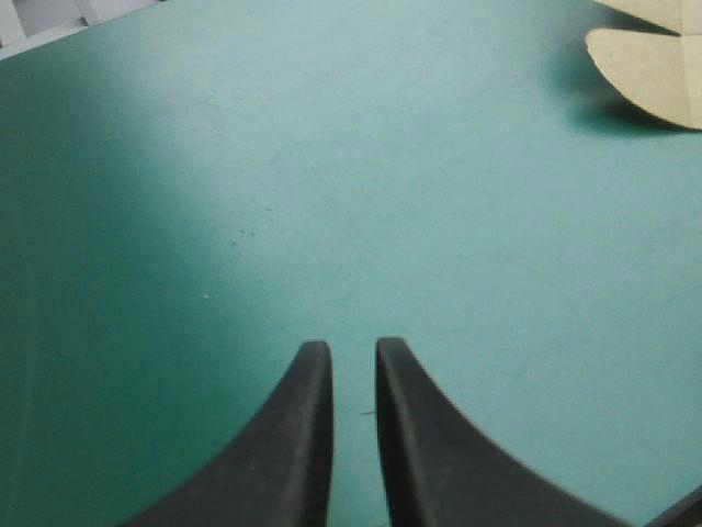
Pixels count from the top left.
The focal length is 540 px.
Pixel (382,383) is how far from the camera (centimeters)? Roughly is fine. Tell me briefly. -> Pixel (382,383) has a depth from the camera of 10 centimeters.
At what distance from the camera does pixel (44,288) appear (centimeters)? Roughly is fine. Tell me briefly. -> Pixel (44,288) lies at roughly 44 centimeters from the camera.
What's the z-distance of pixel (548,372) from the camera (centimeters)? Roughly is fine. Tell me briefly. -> From the viewpoint of this photo, pixel (548,372) is 34 centimeters away.
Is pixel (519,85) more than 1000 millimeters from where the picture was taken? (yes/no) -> no
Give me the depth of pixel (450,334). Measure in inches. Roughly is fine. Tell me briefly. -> From where the picture was taken, pixel (450,334) is about 15 inches away.
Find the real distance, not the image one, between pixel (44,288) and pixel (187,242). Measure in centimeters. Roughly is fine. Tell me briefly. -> The real-world distance between pixel (44,288) and pixel (187,242) is approximately 12 centimeters.
